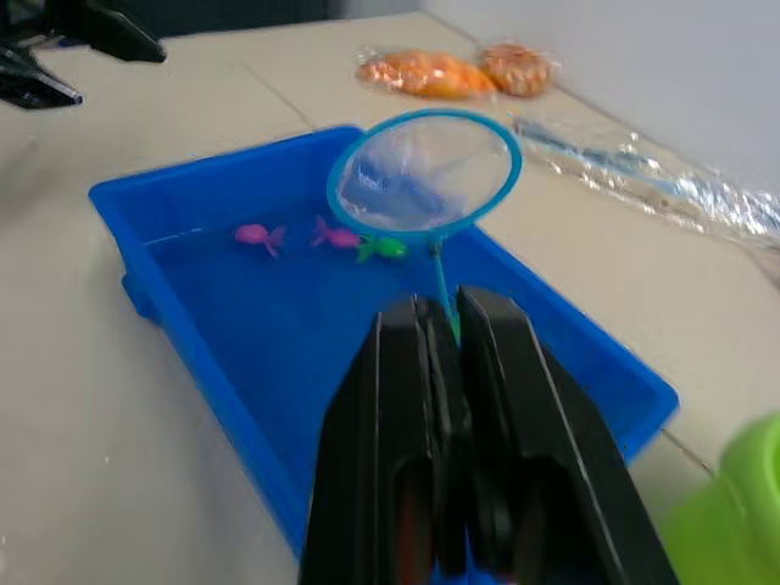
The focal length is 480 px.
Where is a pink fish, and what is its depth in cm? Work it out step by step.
Pixel: (248, 234)
Endpoints: (242, 225), (282, 243)
Span in pixels = √((282 - 242)² + (243 - 225)²) = 44 px
Real span ≈ 3.2 cm
Depth = focal length · real span / span in pixels = 480 · 3.2 / 44 = 34.9 cm
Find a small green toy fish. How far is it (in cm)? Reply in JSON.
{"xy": [367, 249], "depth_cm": 36.9}
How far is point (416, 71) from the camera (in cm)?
64.8
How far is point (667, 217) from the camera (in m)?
0.509
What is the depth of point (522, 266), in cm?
29.9
